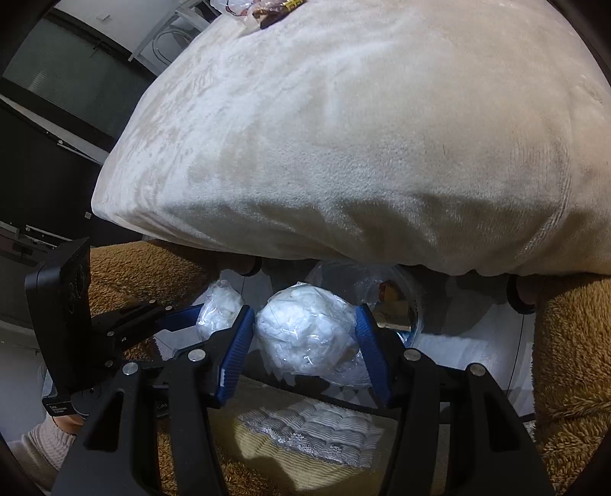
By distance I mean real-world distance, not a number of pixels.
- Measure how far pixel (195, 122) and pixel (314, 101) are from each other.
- Around 5.5 inches
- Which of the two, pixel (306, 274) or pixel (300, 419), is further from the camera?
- Pixel (306, 274)
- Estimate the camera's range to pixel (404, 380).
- Around 2.6 inches
